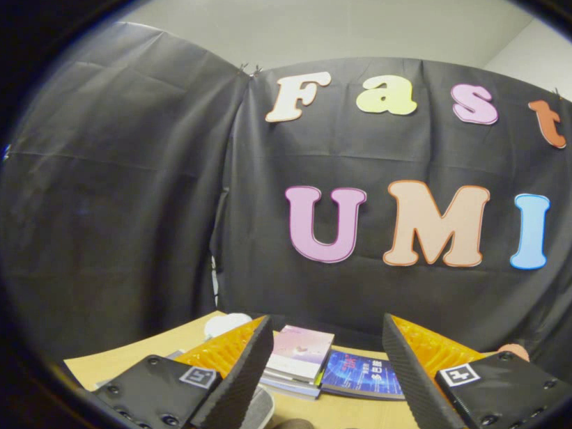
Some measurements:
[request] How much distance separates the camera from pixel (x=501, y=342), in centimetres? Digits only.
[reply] 42.7
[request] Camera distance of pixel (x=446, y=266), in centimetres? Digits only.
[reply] 62.4
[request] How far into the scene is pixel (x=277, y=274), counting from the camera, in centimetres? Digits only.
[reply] 95.4
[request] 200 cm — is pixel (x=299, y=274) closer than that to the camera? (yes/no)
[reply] yes
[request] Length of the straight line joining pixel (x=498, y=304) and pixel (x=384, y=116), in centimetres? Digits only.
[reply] 97.5
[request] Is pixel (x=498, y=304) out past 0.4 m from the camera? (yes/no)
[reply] yes
